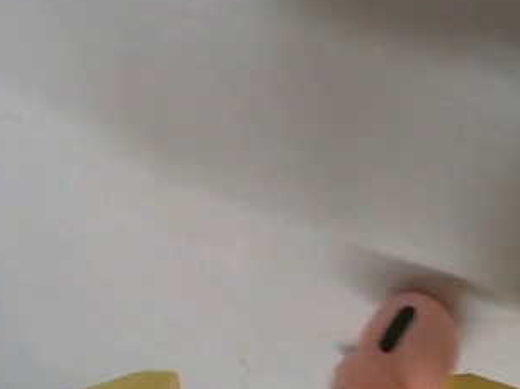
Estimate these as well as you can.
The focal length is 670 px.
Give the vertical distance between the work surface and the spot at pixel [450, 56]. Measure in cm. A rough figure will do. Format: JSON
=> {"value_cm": 0}
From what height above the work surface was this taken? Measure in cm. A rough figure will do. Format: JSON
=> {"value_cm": 7}
